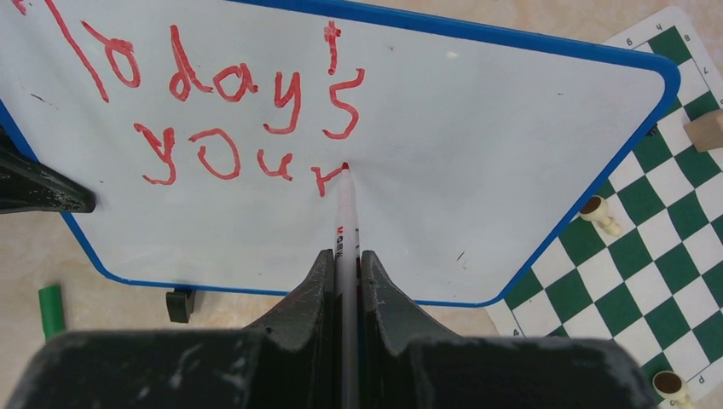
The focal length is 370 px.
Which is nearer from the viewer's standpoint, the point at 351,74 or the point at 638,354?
the point at 351,74

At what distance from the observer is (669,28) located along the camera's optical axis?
1.194 feet

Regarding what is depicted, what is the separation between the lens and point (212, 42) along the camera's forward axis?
0.141 meters

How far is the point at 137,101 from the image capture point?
160 mm

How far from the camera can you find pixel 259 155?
0.182 m

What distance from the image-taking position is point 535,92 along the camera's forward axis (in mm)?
156

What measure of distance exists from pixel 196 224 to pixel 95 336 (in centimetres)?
20.1

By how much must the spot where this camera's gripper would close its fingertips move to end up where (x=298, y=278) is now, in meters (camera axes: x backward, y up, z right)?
(-0.114, -0.030, -0.041)

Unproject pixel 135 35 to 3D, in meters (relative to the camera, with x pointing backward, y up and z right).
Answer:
(-0.139, 0.066, -0.087)

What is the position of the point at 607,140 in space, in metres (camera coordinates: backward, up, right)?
(-0.177, 0.032, 0.119)

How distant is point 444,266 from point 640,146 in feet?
0.824

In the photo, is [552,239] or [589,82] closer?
[589,82]

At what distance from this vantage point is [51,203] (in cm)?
19.3

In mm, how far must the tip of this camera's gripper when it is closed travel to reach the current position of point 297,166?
63

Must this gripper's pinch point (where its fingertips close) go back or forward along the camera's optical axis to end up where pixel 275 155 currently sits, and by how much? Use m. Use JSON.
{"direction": "forward", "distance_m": 0.033}

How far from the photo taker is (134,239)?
0.751 ft

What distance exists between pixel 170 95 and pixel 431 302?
0.227 m

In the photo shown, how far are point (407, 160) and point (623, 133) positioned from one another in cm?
10.3

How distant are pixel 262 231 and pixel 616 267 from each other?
32.0cm

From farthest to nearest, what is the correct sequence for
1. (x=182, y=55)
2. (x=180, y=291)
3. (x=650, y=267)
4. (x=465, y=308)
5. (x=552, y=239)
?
(x=650, y=267) → (x=465, y=308) → (x=180, y=291) → (x=552, y=239) → (x=182, y=55)

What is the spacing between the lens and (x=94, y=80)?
0.153m

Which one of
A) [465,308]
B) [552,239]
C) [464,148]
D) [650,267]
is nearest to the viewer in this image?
[464,148]

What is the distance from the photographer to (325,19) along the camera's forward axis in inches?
5.31

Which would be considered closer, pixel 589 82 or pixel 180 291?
pixel 589 82

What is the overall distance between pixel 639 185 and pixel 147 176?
1.337ft

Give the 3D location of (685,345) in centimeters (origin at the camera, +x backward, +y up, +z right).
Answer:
(-34.1, -13.0, 30.4)

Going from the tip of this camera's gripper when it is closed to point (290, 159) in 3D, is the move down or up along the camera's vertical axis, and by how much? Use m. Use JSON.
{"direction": "up", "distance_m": 0.044}
